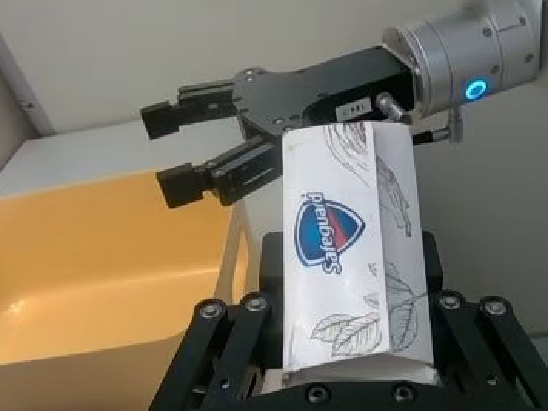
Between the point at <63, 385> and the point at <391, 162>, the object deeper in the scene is the point at <63, 385>.
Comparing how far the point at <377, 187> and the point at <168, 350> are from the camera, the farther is the point at <168, 350>.
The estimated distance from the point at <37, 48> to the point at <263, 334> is 83.2 centimetres.
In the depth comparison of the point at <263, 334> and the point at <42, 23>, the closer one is the point at <263, 334>.
